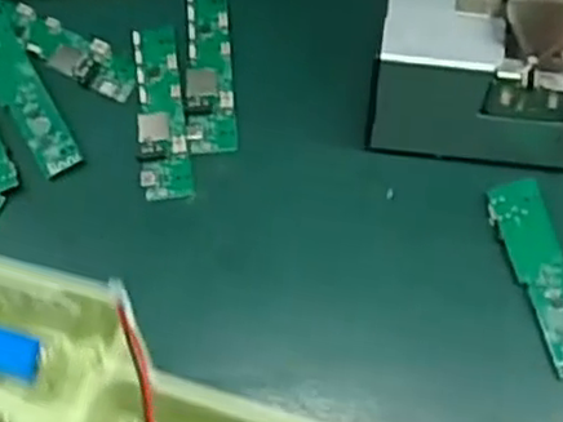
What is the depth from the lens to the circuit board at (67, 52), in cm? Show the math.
Edge pixels: (13, 22), (135, 83)
Actual size across the view ≈ 6.9 cm
Apparent size = √((135 − 13)² + (83 − 22)²) = 136 px
Focal length ≈ 840 px
Depth = focal length × actual size ÷ apparent size = 840 × 6.9 ÷ 136 = 42.6 cm
